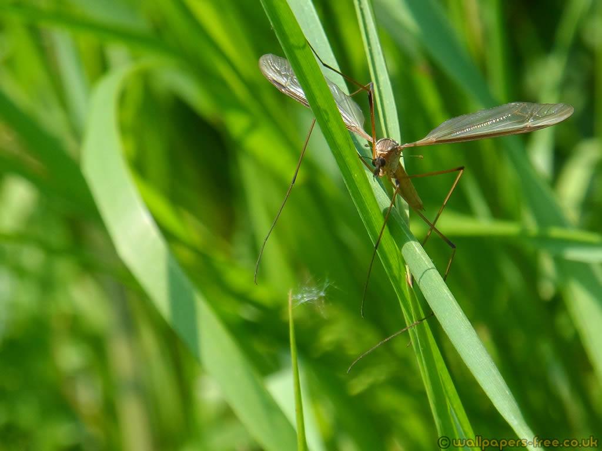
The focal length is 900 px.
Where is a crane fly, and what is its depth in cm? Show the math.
Pixel: (394, 151)
Opposite edges: (307, 134), (562, 120)
Size in the image = √((562 − 307)² + (134 − 120)²) = 255 px
Real size ≈ 2.9 cm
Depth = focal length × real size ÷ size in the image = 900 × 2.9 ÷ 255 = 10.2 cm
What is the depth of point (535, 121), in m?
0.099
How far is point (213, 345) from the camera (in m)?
0.097
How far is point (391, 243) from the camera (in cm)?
8.9
